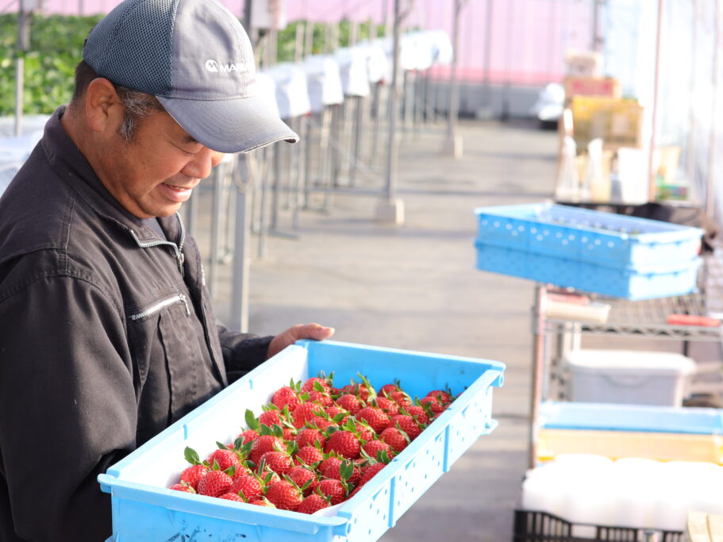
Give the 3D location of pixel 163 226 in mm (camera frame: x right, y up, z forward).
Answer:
(-309, 69, 1584)

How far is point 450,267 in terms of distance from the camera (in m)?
7.23

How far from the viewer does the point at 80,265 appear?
1.27m

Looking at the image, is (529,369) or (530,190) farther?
(530,190)

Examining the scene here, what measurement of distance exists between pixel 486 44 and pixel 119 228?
45.0 ft

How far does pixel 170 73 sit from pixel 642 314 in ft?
9.98

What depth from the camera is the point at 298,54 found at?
753 cm

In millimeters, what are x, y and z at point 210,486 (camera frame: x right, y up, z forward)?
(-202, -288, 1363)

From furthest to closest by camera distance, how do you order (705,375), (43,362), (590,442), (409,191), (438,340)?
(409,191) → (438,340) → (705,375) → (590,442) → (43,362)

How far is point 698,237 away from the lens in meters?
3.11

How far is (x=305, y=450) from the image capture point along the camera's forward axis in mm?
1579

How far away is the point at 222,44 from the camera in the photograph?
1.36m

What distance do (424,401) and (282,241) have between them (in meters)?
6.03

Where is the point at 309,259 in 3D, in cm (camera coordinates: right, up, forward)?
(-37, 8, 723)

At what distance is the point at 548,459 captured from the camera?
3.00 m

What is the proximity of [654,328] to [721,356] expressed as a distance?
2.20 metres

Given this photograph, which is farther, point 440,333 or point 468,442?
point 440,333

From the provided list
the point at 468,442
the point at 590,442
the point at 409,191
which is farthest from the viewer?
the point at 409,191

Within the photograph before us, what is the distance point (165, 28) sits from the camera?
1316 mm

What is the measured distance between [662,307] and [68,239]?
3133 mm

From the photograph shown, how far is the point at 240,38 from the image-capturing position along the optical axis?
4.59 ft

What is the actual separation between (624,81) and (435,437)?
11.5 meters

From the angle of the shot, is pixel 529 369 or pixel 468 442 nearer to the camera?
pixel 468 442
